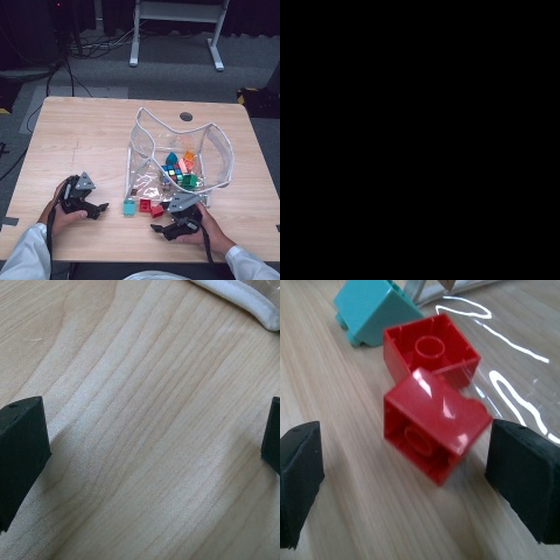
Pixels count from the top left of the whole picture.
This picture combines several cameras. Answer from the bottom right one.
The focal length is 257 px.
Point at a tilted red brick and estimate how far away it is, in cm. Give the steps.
Location: (432, 421)
Endpoints: (391, 390), (468, 450)
Apparent span = √((468 - 391)² + (450 - 390)²) = 98 px
Actual span ≈ 3.2 cm
Distance = focal length × actual span / apparent span = 257 × 3.2 / 98 = 8.4 cm
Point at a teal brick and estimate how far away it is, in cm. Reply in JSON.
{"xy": [374, 304], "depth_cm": 11.9}
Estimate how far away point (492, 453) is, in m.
0.087
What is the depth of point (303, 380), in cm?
12.8
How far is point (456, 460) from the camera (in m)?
0.080
